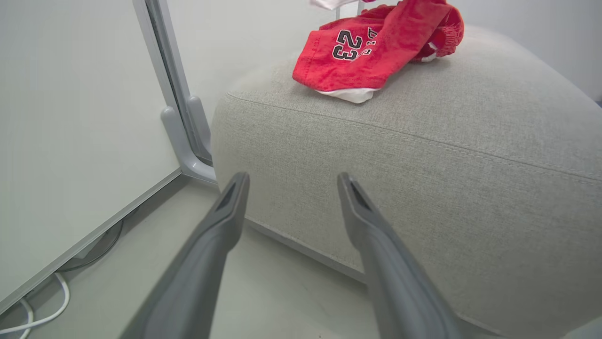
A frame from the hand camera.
How far back from the lens is the spot at 387,41? Report lengths in millimetres. A rough figure will do. Format: JSON
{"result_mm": 273}
Which is the closer of the two, the spot at 441,78 or the seat at 423,164? Format: JSON
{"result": "seat at 423,164"}
How much distance lies between the spot at 441,78 and the seat at 423,164, point to point? Report lengths in millimetres. A rough figure will do. Format: JSON
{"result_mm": 132}
camera distance: the spot at 522,120 less than the spot at 169,67? Format: JSON
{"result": true}
Say which is nearer to the lens: the spot at 110,272 or the spot at 341,79. Format: JSON
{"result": "spot at 341,79"}
Calculate the distance from the spot at 110,272 to the spot at 341,79. Report lengths in millimetres. A rough figure will do. Format: JSON
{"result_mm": 588}
Check: the spot at 404,99 nearer than 200 mm to camera? Format: JSON
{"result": false}
